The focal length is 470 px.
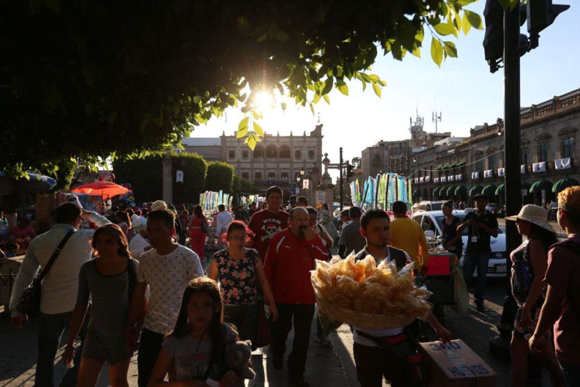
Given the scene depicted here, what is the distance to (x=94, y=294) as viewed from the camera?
3.69 m

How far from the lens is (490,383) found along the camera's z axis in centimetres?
274

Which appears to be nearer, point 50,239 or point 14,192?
point 50,239

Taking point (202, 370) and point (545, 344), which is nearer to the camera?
point (202, 370)

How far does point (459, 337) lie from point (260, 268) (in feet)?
10.7

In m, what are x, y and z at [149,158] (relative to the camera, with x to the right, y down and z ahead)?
(-13.03, -3.26, 43.18)

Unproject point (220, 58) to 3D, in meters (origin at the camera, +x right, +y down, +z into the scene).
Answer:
(-0.42, -0.83, 2.86)

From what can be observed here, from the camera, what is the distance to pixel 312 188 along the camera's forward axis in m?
31.0

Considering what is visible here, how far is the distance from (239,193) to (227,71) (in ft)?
209

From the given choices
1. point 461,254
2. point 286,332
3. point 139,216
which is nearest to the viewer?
point 286,332

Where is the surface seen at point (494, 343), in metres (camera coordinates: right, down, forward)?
(2.36, 1.73, 5.38)

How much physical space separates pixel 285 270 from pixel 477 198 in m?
4.53

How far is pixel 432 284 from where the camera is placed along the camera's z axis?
21.9 feet

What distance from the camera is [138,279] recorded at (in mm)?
3863

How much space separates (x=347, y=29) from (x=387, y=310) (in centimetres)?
165

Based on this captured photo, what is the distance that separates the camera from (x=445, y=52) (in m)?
2.63

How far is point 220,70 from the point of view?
9.86 feet

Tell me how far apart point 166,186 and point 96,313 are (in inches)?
878

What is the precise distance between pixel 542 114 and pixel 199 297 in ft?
148

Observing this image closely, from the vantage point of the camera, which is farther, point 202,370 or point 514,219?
point 514,219

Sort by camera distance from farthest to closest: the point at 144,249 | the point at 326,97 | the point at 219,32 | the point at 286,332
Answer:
the point at 144,249
the point at 286,332
the point at 326,97
the point at 219,32

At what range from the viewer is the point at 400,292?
2825mm

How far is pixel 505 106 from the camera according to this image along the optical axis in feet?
17.6
